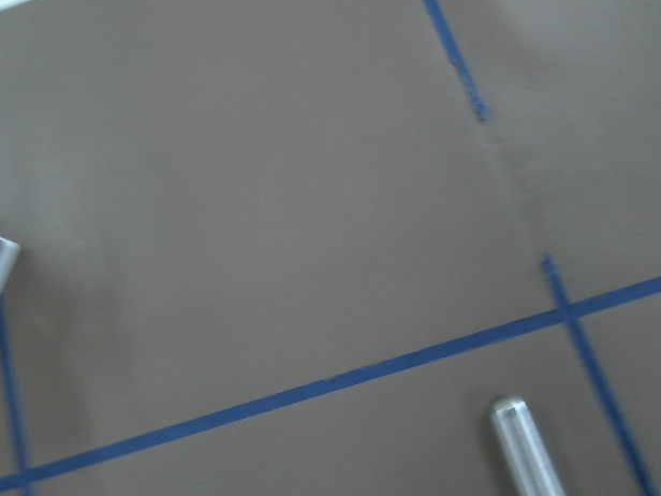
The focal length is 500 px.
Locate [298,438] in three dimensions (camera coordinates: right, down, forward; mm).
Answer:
(-21, 128, 335)

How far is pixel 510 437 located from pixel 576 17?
1.006 ft

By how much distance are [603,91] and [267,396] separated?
1.057 ft

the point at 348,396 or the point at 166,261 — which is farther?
the point at 166,261

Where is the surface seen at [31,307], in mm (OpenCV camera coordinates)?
(-230, 46, 382)

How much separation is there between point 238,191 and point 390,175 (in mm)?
115

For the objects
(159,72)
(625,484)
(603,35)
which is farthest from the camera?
(159,72)

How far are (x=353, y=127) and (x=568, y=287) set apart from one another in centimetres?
18.9

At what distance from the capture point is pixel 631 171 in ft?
1.13

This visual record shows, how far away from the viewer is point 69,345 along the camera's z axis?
0.37 metres

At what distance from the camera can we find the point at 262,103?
394 millimetres

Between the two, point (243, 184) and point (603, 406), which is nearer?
point (603, 406)

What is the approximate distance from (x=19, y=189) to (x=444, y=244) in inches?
13.47

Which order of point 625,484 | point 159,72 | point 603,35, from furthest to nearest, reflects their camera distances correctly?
point 159,72 → point 603,35 → point 625,484

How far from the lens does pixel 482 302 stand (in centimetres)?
33.9

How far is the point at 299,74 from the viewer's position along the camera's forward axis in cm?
39.5

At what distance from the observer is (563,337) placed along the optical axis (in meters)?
0.33

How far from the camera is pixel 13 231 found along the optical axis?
39.8 cm

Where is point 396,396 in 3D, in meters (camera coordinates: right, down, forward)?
(0.044, 0.099, 0.332)

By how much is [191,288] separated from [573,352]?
0.27m

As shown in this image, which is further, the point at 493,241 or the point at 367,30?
the point at 367,30

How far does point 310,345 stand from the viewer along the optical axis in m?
0.35

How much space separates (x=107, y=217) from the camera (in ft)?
1.28
